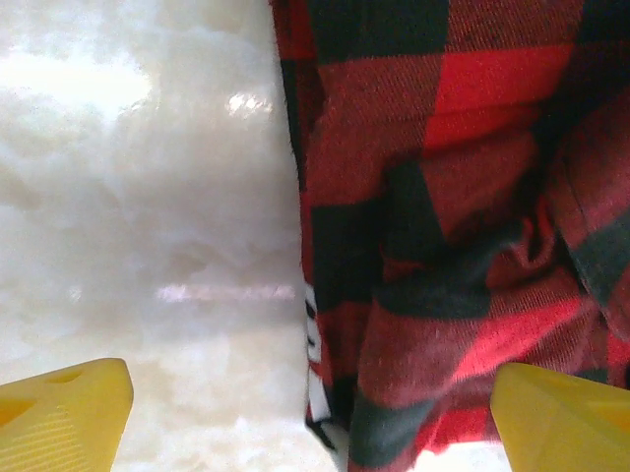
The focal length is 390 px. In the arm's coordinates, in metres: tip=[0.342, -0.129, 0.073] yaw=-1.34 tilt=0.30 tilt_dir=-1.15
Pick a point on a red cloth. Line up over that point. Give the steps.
Red cloth: pixel (460, 127)
Going straight down, the gripper lands at: (264, 268)
Gap right in the picture ≈ 0.049 m
Gap up in the picture ≈ 0.055 m
Picture right, in the arm's axes = (cos(yaw), sin(yaw)) = (cos(-1.34), sin(-1.34)) = (0.229, -0.973)
Picture up, in the arm's axes = (-sin(yaw), cos(yaw)) = (0.973, 0.229)
Move = gap right · picture right + gap up · picture up = 0.049 · (0.229, -0.973) + 0.055 · (0.973, 0.229) = (0.065, -0.035) m
Goal = tip + move = (0.342, -0.129) + (0.065, -0.035) = (0.407, -0.164) m
Distance to move = √(0.065² + (-0.035)²) = 0.074 m
Already lined up (within 0.02 m)? 0.074 ≥ 0.02, so no
